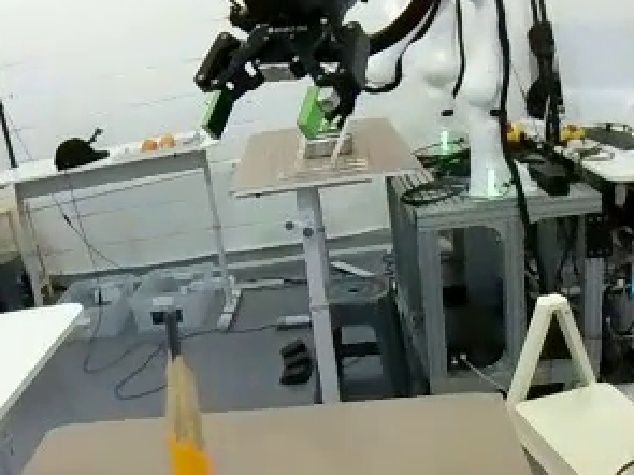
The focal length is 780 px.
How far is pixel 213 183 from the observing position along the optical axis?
3.919 m

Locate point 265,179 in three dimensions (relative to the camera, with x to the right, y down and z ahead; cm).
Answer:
(-15.9, -18.5, 247.4)

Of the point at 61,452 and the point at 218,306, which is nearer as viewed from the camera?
the point at 61,452

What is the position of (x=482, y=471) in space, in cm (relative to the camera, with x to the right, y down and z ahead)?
(18.2, 24.4, 79.9)

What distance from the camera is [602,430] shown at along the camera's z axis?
1.203 metres

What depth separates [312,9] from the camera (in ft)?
2.140

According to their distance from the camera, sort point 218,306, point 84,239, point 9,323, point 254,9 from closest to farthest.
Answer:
point 254,9, point 9,323, point 218,306, point 84,239

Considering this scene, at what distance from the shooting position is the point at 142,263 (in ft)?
14.187

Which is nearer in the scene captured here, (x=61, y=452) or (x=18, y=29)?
(x=61, y=452)

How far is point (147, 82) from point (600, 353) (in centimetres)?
276.0

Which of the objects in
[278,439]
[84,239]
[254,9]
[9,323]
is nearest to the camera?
[254,9]

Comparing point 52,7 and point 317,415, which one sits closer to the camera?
point 317,415

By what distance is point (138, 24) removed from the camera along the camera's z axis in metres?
4.096

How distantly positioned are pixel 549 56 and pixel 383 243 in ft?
5.142

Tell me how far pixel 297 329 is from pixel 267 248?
2.809 ft

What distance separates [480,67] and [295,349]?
1.451m

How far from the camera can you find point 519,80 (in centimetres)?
352.1

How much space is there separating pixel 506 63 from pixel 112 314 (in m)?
2.364

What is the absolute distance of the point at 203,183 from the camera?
4.217 metres

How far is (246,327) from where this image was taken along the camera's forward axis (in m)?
3.684

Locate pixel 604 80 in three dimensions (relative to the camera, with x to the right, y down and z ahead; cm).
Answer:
(96.8, -54.4, 248.3)

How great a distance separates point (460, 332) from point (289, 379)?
2.420ft

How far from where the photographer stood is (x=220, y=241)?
3.975 m
